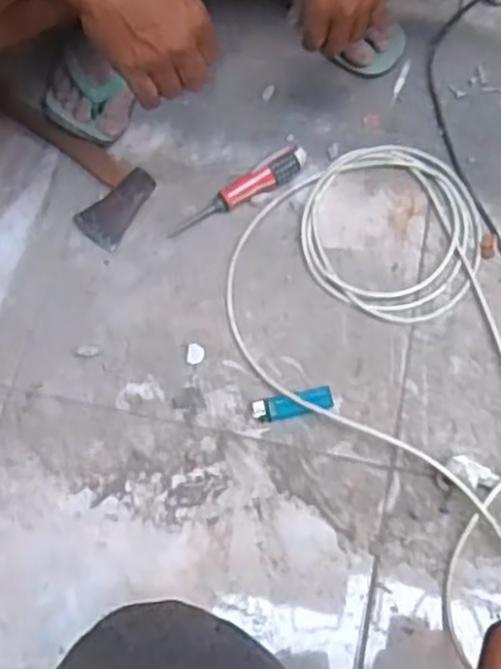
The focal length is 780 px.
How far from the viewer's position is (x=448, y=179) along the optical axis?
0.89m

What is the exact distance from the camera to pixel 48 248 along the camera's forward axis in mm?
882

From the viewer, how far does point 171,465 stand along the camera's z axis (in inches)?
30.78

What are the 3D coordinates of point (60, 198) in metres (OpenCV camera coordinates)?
(-0.220, -0.158, 0.905)

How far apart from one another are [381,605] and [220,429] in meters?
0.22

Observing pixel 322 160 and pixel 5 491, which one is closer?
pixel 5 491

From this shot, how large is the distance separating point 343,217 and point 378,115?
0.15 metres

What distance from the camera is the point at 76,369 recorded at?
0.82 metres

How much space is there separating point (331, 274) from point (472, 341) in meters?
0.17

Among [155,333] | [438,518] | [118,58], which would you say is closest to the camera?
[118,58]

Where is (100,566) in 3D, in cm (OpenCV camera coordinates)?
(-14.1, 21.8, 74.9)

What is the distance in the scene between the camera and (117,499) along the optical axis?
0.77 meters

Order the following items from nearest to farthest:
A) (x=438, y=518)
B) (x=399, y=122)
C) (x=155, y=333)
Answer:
(x=438, y=518), (x=155, y=333), (x=399, y=122)

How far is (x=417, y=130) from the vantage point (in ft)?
3.02

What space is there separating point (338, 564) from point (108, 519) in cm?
22.3

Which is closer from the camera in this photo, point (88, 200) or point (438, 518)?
point (438, 518)

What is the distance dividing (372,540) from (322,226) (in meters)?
0.34

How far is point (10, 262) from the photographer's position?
0.88 metres

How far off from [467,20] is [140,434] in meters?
0.66

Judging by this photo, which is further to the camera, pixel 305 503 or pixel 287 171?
pixel 287 171

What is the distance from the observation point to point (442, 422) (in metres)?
0.79

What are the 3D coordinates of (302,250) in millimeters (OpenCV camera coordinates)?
(58, -94, 865)

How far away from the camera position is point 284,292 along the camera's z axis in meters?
0.85
